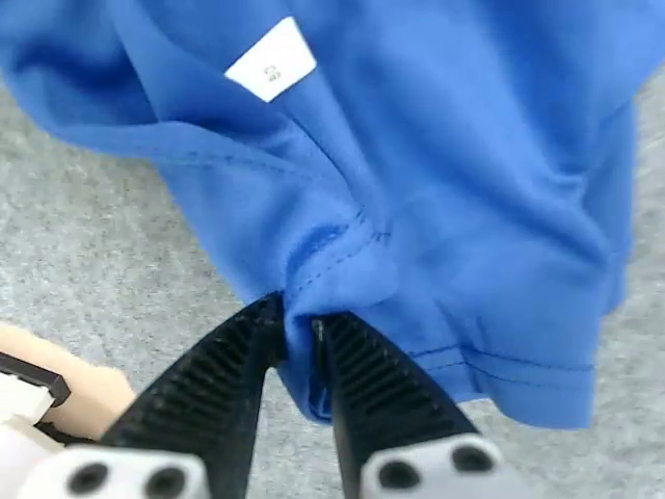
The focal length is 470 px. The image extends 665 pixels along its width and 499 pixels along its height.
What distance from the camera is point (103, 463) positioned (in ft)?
0.239

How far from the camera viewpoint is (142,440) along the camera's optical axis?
0.266ft

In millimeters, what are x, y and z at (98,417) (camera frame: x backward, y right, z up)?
(-244, -117, -90)

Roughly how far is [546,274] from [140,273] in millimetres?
147

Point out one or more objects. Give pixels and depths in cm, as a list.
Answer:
- crumpled royal-blue cotton shirt (447,187): 14.1 cm
- small white sewn-in tag (271,61): 12.8 cm

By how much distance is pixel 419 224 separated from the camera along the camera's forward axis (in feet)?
0.483

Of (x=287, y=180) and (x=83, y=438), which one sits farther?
(x=83, y=438)

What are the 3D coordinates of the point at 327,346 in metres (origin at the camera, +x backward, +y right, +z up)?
(-0.113, 0.000, -0.025)

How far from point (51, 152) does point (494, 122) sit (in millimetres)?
143

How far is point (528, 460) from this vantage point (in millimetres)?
223

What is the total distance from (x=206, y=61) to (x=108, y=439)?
0.317 ft

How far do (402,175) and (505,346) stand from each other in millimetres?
69

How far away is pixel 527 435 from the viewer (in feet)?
0.700

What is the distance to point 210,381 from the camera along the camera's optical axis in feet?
0.319

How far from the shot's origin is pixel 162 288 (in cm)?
19.0

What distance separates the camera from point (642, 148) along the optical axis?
139 mm

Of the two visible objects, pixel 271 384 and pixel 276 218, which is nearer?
pixel 276 218

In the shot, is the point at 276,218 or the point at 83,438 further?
the point at 83,438
